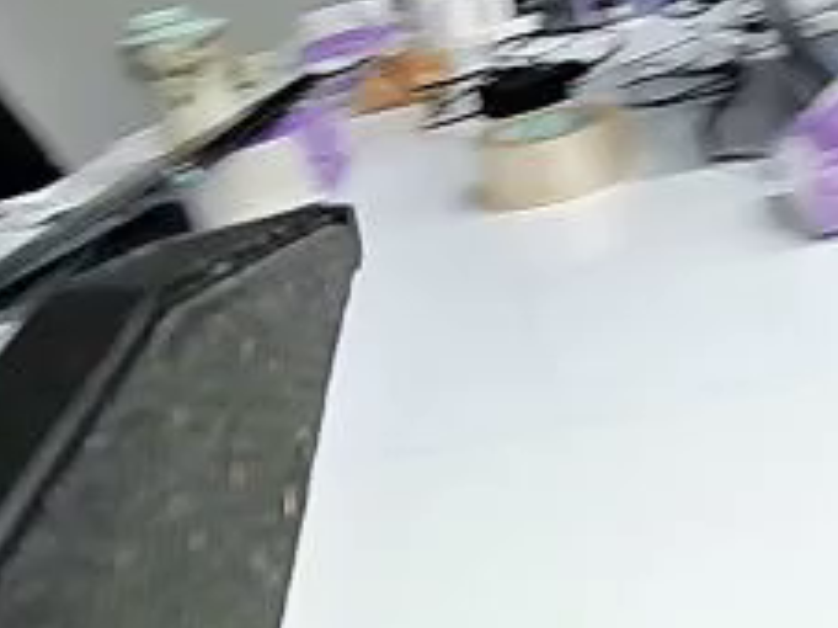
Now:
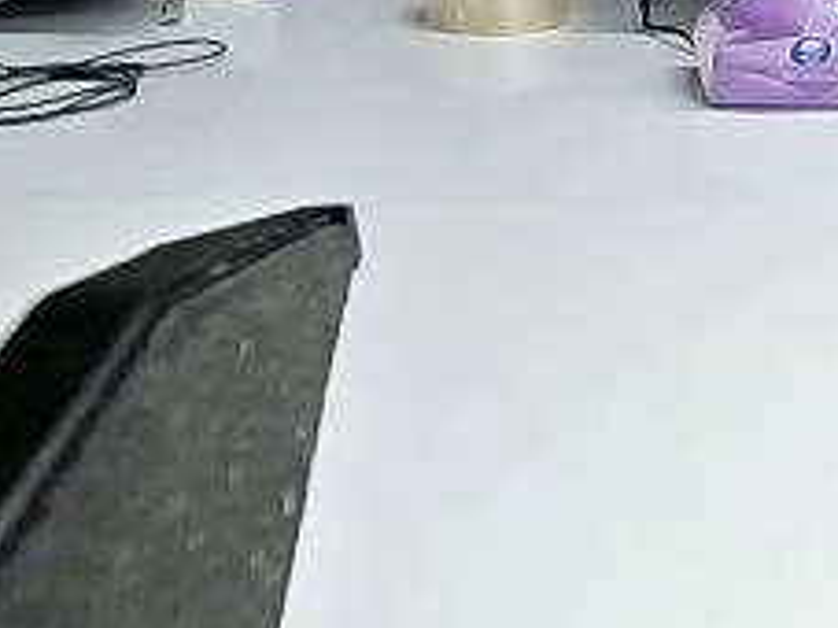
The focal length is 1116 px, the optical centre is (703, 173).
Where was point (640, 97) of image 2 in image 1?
[734, 239]
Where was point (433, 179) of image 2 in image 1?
[535, 399]
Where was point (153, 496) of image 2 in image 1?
on the gripper
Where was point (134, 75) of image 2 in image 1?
hidden
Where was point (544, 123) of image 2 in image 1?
[639, 300]
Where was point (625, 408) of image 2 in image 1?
out of view
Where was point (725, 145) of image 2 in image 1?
out of view
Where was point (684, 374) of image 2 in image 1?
out of view
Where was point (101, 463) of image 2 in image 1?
on the gripper
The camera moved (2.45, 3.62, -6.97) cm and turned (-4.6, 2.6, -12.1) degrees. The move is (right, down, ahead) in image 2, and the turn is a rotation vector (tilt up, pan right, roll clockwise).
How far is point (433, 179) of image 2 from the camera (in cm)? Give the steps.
In image 1: (535, 399)
Lens distortion: small
With the camera's turn undone = (535, 399) rotated by (4.6, -2.6, 12.1) degrees = (451, 264)
Shift in y = 264 - 179 = 85 px
Pixels from centre = 264 - 173 = 91 px
Depth = (focal length * move down - pixels from centre * move ahead) / shift = (1116 * 3.62 - 91 * (-6.97)) / 85 = (4039.92 - (-634.27)) / 85 = 4674.19 / 85 = 55.0 cm
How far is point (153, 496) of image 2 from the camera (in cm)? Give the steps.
In image 1: it moves with the camera, so can't triangulate
Depth by eye: about 6.8 cm
